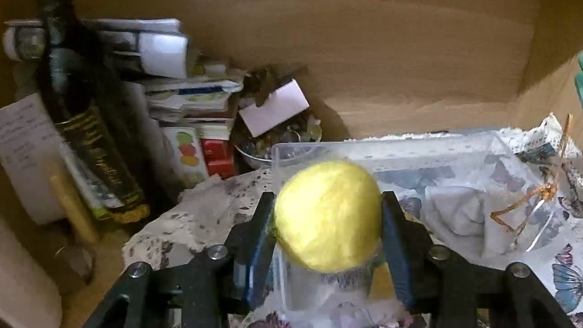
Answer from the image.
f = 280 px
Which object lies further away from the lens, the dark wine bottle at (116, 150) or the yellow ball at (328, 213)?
The dark wine bottle is farther.
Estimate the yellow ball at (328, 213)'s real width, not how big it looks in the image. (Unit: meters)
About 0.041 meters.
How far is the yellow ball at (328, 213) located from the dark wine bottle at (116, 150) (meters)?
Around 0.168 meters.
